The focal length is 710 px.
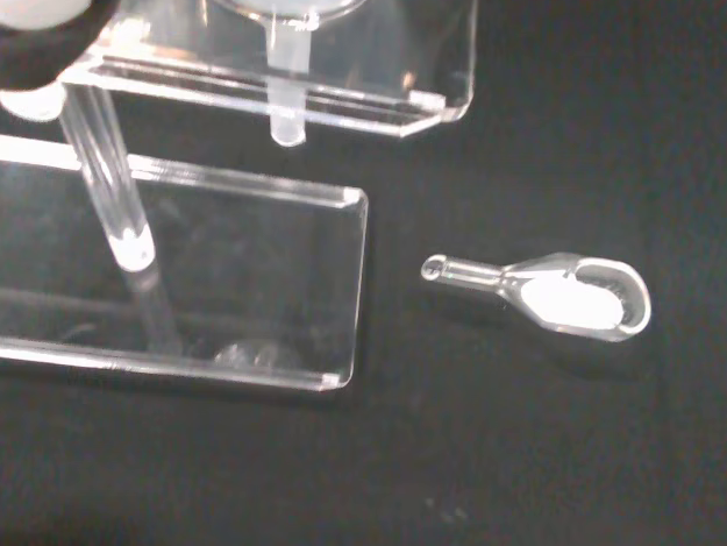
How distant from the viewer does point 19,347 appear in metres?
0.294

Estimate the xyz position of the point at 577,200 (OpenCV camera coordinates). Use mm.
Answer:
(109, -37, 363)

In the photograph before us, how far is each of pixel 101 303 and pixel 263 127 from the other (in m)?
0.116

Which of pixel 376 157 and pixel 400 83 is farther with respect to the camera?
pixel 376 157

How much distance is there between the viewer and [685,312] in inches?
13.71

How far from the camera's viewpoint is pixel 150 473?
0.931ft

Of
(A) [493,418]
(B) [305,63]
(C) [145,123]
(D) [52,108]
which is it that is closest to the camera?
(B) [305,63]

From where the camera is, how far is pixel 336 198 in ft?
1.121

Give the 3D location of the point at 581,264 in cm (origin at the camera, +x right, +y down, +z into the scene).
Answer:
(9.9, -0.4, 32.6)

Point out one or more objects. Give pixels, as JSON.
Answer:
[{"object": "clear scoop", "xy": [561, 297]}]

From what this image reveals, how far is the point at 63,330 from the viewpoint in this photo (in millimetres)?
299

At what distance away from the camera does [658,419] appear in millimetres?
325

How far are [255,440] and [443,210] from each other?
0.467ft

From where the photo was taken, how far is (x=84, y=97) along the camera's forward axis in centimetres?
20.1

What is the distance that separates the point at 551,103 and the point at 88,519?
29.9 cm

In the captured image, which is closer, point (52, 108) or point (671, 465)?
point (52, 108)

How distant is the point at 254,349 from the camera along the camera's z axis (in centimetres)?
30.8

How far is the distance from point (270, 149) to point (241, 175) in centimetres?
2.1
